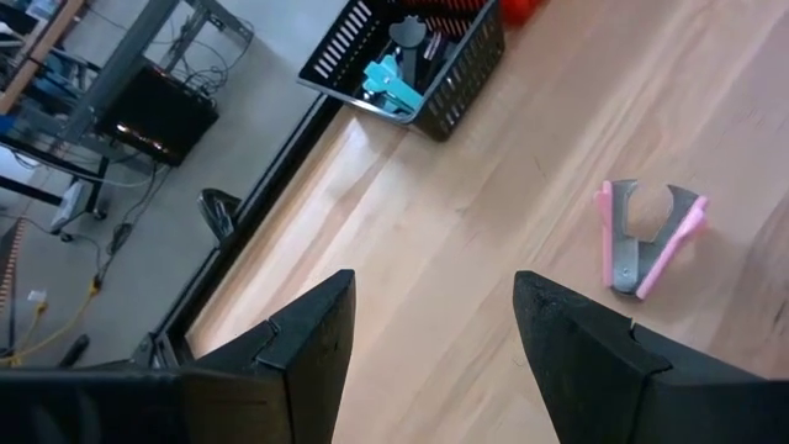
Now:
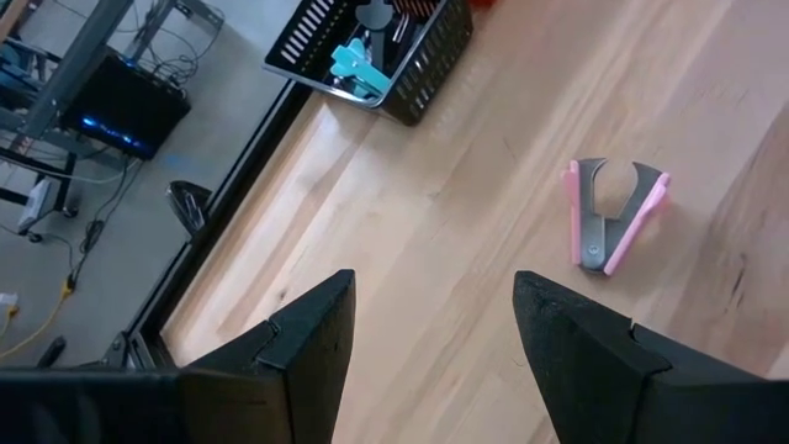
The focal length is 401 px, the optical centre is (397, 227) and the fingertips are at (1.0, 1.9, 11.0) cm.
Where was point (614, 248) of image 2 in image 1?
[648, 272]
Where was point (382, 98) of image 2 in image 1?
[414, 114]
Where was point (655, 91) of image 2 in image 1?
[691, 116]
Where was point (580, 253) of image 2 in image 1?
[611, 275]
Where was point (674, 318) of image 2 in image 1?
[712, 346]
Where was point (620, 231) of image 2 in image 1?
[654, 254]
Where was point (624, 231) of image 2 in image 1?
[658, 254]
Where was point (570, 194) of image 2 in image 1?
[602, 214]
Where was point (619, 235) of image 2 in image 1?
[653, 258]
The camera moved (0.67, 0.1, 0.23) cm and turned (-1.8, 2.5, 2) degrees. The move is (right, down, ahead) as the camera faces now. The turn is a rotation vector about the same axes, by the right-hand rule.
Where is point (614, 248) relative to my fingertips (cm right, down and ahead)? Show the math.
Match in image 1: (648, 272)
Lens distortion: small
Without the rotation = (648, 272) rotated by (1.8, -2.5, -2) degrees = (625, 250)
Disparity in x = 625 - 614 = 11 px
Pixels from centre = 625 - 397 = 228 px
Depth = (focal length * move right - pixels from centre * move ahead) / disparity = (401 * 0.67 - 228 * 0.23) / 11 = (268.67 - 52.44) / 11 = 216.23 / 11 = 19.7 cm
Right of the camera ~ 10.8 cm
Down from the camera ~ 1.1 cm
From the fingertips = (right, down, depth) - fingertips = (10.8, 1.1, 19.7) - (1.0, 1.9, 11.0) = (9.8, -0.8, 8.7) cm
Between the fingers? no
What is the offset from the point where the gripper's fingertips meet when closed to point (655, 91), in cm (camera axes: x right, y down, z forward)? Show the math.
Match in image 1: (691, 116)
Lens distortion: small
Without the rotation = (691, 116) rotated by (1.8, -2.5, -2) degrees = (663, 96)
Disparity in x = 663 - 655 = 8 px, too small to triangulate
Depth by eye ~ 21.8 cm
Right of the camera ~ 14.2 cm
Down from the camera ~ -7.5 cm
From the fingertips = (right, down, depth) - fingertips = (14.2, -7.5, 21.8) - (1.0, 1.9, 11.0) = (13.2, -9.4, 10.8) cm
Between the fingers? no
